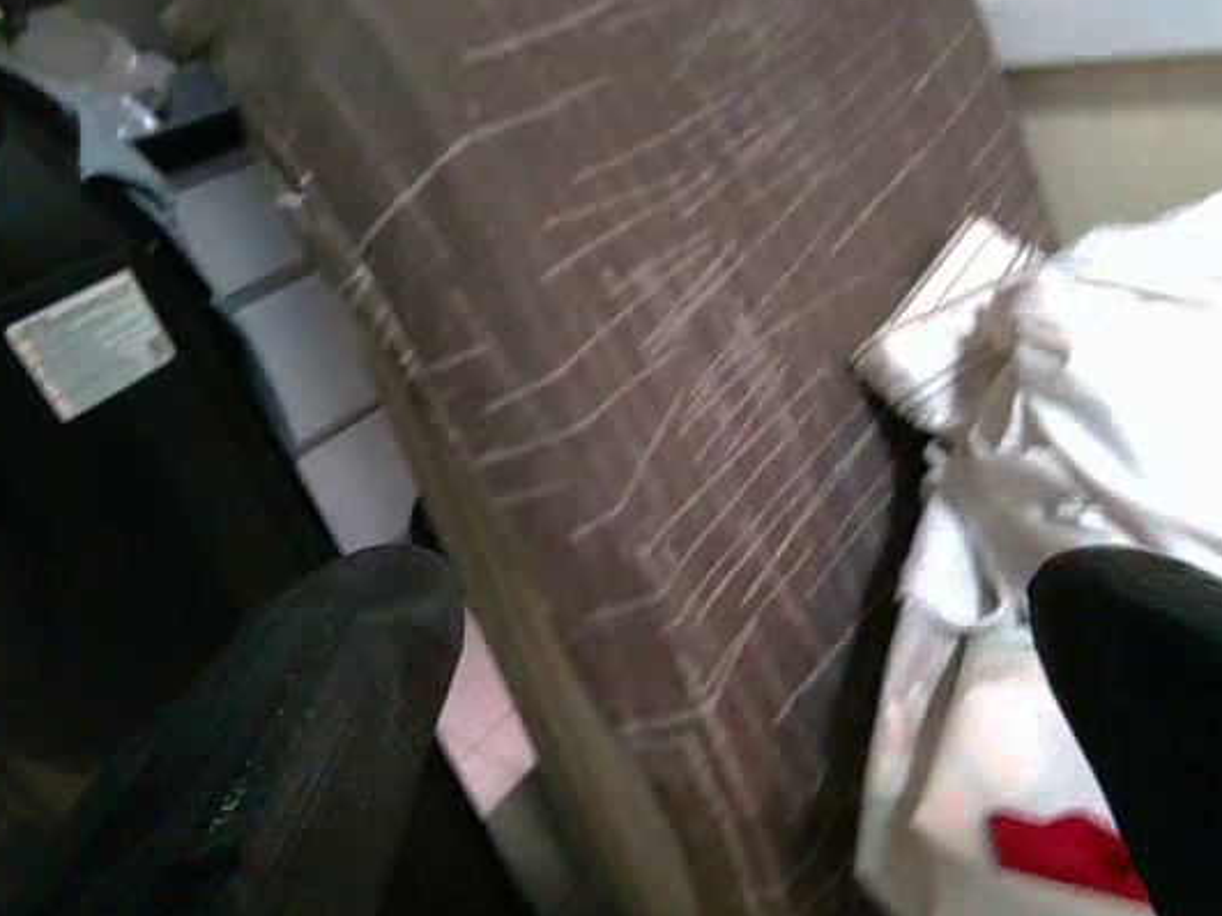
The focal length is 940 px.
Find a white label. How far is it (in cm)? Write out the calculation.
Pixel: (90, 339)
Edges: (30, 379), (152, 309)
Size in pixels = sqrt((152 - 30)^2 + (379 - 309)^2) = 141 px
True size: about 6.3 cm
Distance from the camera = focal length * true size / size in pixels = 940 * 6.3 / 141 = 42.0 cm
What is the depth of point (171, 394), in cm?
47.2
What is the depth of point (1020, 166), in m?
0.480
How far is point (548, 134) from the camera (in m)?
0.289
